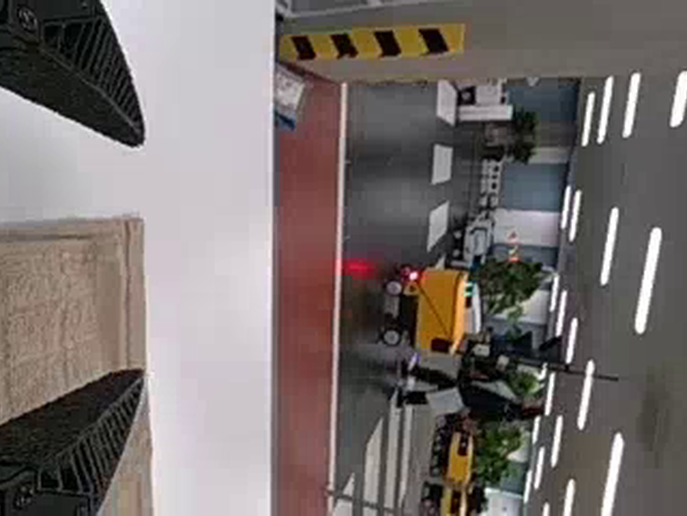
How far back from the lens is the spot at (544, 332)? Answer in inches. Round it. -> 506
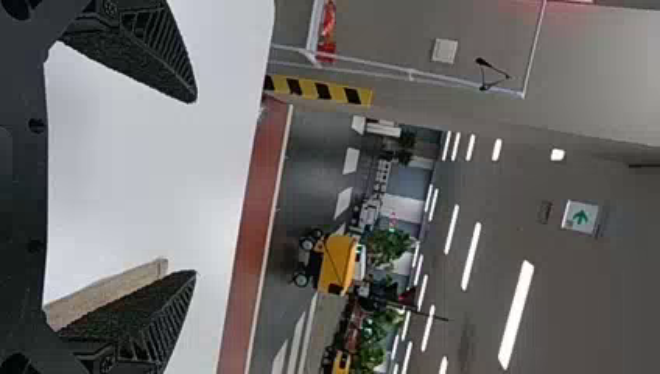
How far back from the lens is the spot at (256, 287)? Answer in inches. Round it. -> 126
